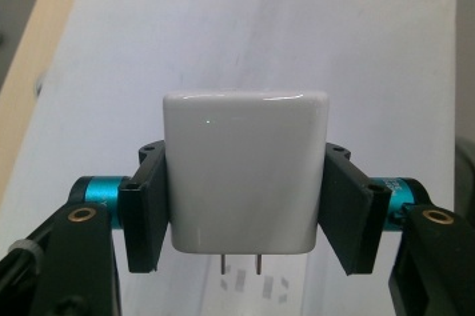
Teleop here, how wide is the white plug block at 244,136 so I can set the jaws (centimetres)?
about 4.9 cm
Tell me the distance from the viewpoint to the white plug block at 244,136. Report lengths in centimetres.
about 8.8 cm
